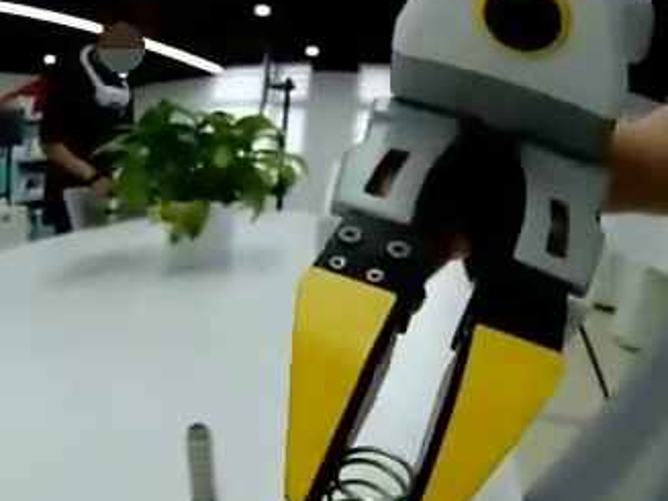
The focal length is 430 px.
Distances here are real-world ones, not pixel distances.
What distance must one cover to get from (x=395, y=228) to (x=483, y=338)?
0.117 ft

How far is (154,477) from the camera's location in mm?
234

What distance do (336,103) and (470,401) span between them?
4.804m

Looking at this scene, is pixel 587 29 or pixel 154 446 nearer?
pixel 587 29

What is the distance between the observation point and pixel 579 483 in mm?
218

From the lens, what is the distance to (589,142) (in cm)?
12.3

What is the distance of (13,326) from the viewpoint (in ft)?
1.502

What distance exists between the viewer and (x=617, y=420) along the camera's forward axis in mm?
212

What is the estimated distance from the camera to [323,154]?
4601 millimetres

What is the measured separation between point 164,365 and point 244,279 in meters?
0.356

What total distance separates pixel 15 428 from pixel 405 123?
0.347m

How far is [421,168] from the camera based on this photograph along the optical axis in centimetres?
12.2

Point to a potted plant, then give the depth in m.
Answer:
(188, 170), 0.756 m

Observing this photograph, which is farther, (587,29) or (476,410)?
(587,29)

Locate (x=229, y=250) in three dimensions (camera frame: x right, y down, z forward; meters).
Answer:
(-0.206, -0.004, 0.845)

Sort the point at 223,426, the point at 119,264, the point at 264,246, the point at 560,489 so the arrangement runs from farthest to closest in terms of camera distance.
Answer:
1. the point at 264,246
2. the point at 119,264
3. the point at 223,426
4. the point at 560,489

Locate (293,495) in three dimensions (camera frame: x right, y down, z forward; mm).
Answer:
(-8, 42, 66)

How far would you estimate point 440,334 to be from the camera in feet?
1.812
